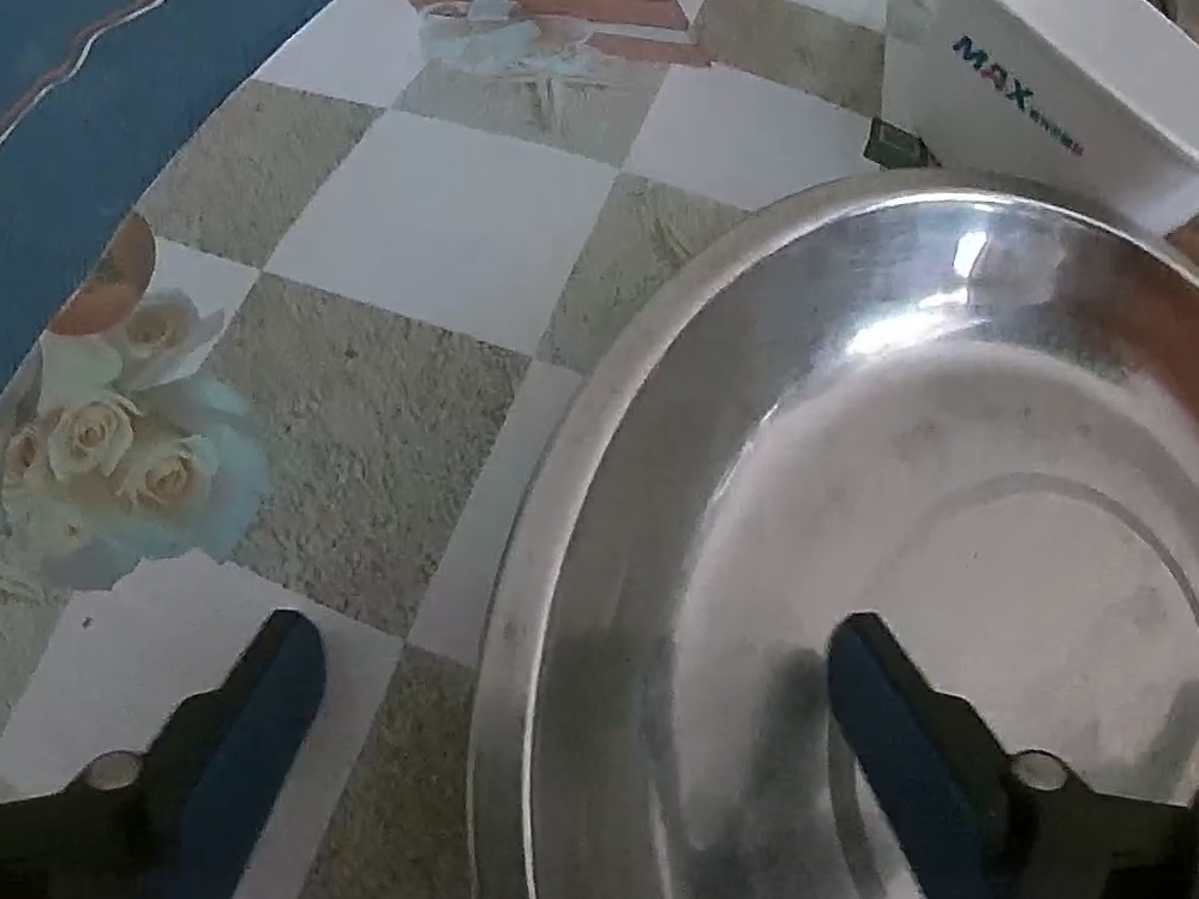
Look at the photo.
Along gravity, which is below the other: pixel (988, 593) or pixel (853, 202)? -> Of pixel (988, 593) and pixel (853, 202), pixel (988, 593) is lower.
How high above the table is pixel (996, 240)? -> Pixel (996, 240) is 2.4 centimetres above the table.
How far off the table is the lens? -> The lens's height over the table is 12.5 centimetres.
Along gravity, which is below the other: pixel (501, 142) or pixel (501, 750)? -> The one that's lower is pixel (501, 142).
